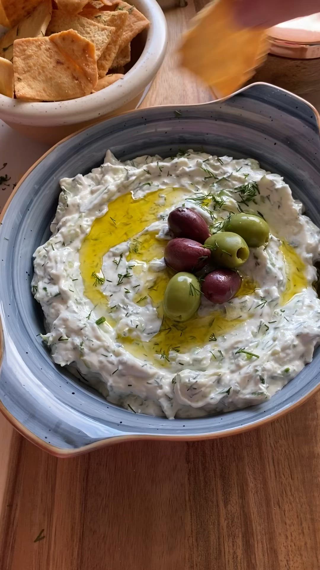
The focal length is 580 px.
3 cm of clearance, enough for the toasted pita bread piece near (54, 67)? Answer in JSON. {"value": false}
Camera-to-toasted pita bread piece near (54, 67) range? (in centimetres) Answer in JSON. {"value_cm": 32.4}
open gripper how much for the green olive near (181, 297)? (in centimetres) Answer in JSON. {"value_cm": 1.7}
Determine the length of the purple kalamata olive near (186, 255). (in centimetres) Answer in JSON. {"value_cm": 2.2}
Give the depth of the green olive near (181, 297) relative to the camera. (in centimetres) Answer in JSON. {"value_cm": 27.2}
